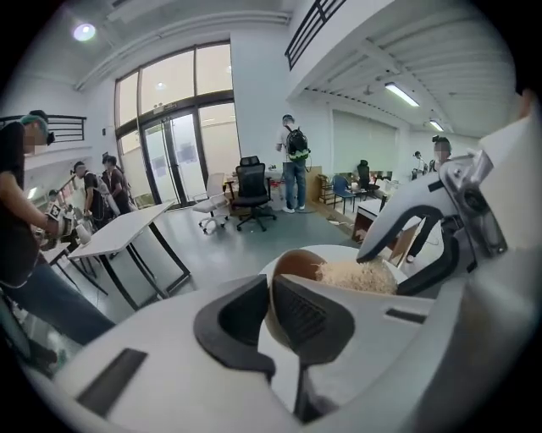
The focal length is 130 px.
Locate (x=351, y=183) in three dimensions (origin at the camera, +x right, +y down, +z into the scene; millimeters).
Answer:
(2516, -950, 3484)

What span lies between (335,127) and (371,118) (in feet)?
5.572

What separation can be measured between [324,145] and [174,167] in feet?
12.538

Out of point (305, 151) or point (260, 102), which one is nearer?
point (305, 151)

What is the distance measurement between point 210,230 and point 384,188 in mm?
5389

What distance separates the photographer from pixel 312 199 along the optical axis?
11.041ft

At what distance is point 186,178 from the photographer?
9.201ft

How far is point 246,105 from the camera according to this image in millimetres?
2259

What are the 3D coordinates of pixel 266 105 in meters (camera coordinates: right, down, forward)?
(-0.071, -2.421, 2.322)

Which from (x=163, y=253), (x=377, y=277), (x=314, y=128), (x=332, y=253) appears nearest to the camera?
(x=377, y=277)

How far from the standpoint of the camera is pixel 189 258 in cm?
135.7

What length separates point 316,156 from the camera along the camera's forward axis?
3.002m

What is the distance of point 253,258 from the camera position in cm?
134.3

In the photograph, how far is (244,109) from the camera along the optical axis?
90.20 inches

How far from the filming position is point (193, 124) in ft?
7.709

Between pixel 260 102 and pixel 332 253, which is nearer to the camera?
pixel 332 253

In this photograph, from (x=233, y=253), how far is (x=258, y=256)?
1.041ft
